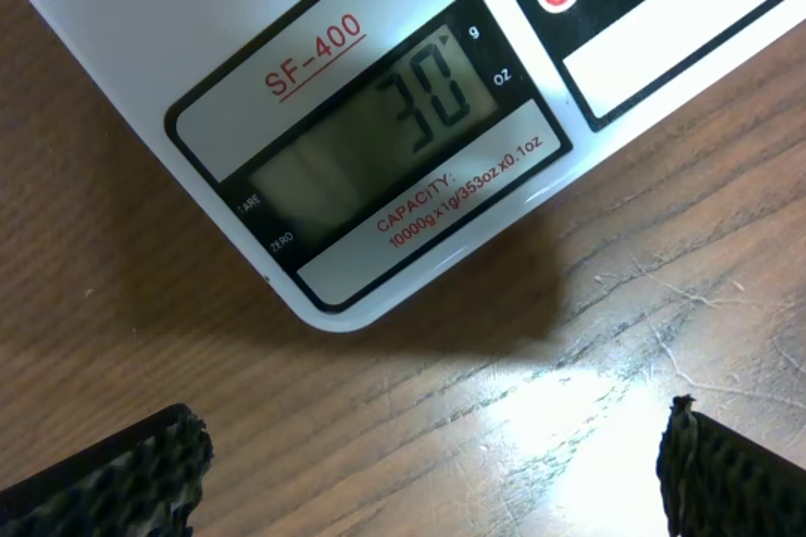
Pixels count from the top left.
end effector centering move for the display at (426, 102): left 0.2 cm and up 5.9 cm
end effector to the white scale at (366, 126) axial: 3.4 cm
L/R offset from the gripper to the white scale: left 1.4 cm
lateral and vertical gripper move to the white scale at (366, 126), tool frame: left 1.4 cm and up 5.4 cm
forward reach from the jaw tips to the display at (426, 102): 3.6 cm
